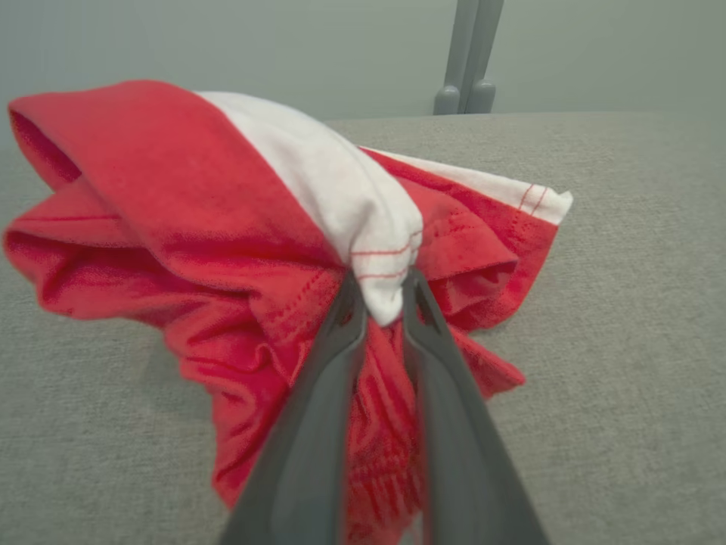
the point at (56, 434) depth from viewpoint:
0.138 metres
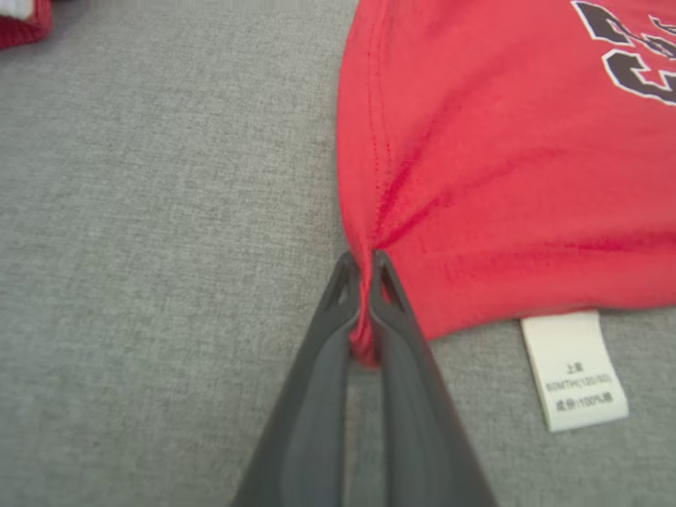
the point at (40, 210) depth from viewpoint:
0.109 metres
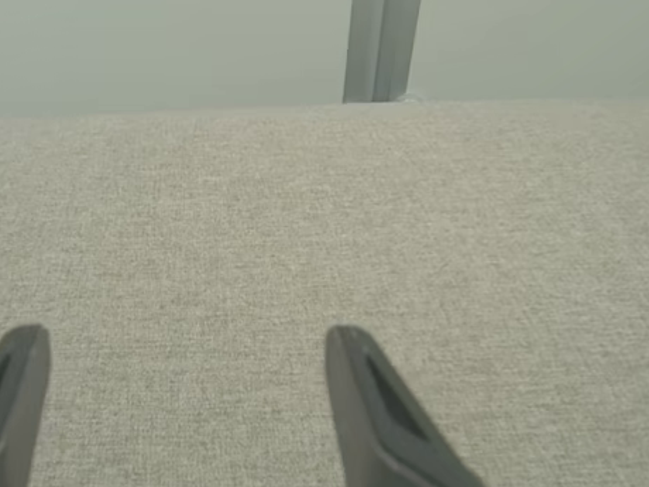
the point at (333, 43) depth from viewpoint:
0.733 metres
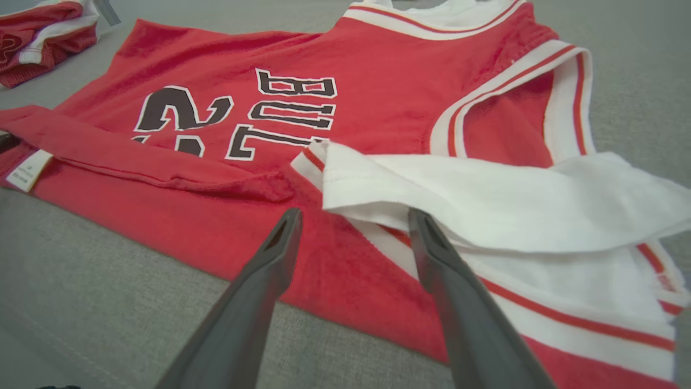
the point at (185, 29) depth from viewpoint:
0.259 metres
